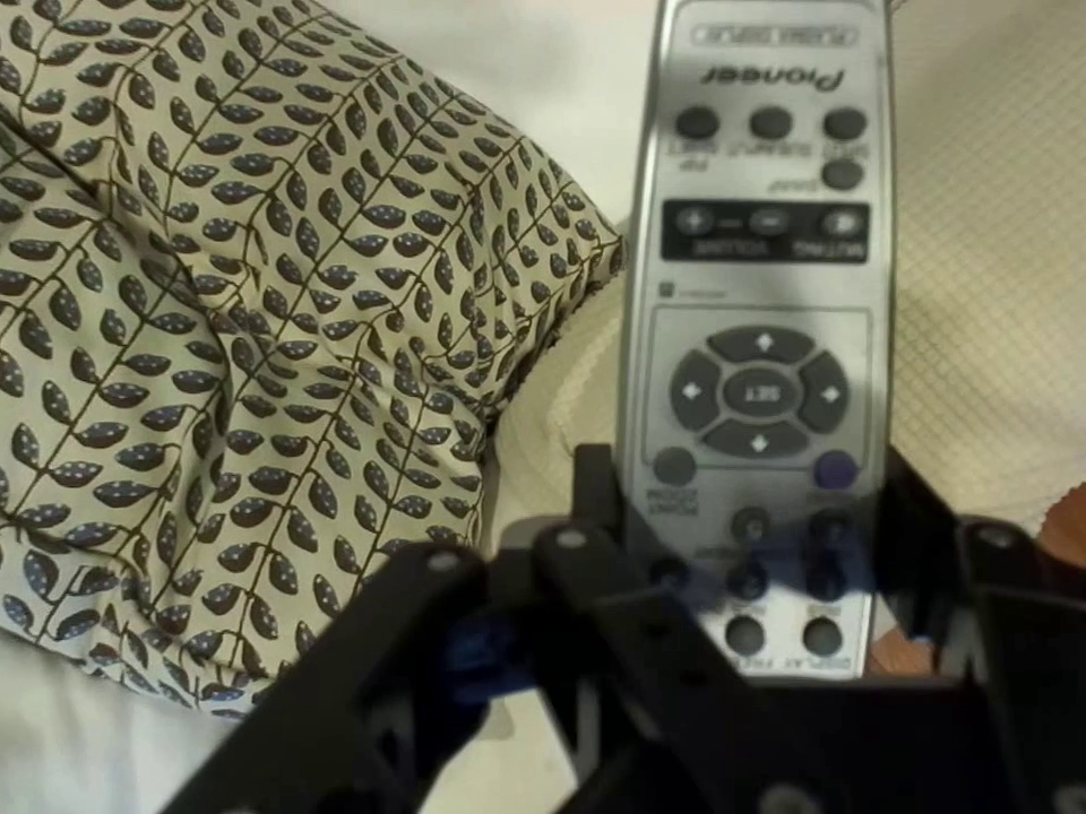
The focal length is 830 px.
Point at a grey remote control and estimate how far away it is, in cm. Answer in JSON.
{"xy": [759, 286], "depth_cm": 14.6}
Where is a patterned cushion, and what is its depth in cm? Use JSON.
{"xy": [226, 261], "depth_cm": 42.9}
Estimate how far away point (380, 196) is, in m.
0.43
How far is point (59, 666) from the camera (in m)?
0.37
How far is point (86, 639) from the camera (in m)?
0.37
